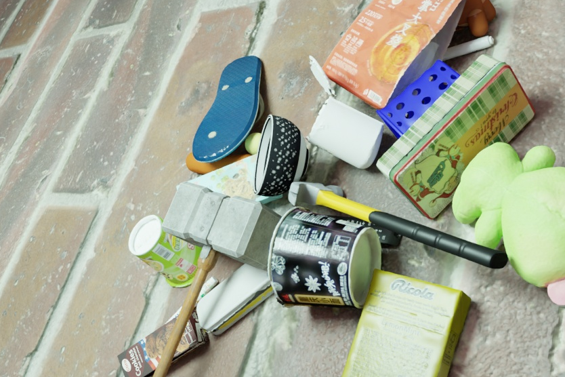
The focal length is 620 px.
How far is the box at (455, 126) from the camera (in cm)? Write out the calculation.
Edges: (515, 75), (401, 192)
Actual size ≈ 21.1 cm
Apparent size = √((515 − 401)² + (192 − 75)²) = 163 px
Distance from the camera = focal length × actual size / apparent size = 620 × 21.1 / 163 = 80.3 cm
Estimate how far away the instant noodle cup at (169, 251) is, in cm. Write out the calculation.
Edges: (132, 228), (195, 273)
Actual size ≈ 12.7 cm
Apparent size = √((195 − 132)² + (273 − 228)²) = 77 px
Distance from the camera = focal length × actual size / apparent size = 620 × 12.7 / 77 = 102.3 cm
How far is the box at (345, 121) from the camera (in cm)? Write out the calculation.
Edges: (309, 59), (383, 130)
Actual size ≈ 15.3 cm
Apparent size = √((383 − 309)² + (130 − 59)²) = 103 px
Distance from the camera = focal length × actual size / apparent size = 620 × 15.3 / 103 = 92.1 cm
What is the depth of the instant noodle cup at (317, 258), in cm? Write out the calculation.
Edges: (268, 257), (381, 257)
Actual size ≈ 14.8 cm
Apparent size = 381 − 268 = 113 px
Distance from the camera = focal length × actual size / apparent size = 620 × 14.8 / 113 = 81.2 cm
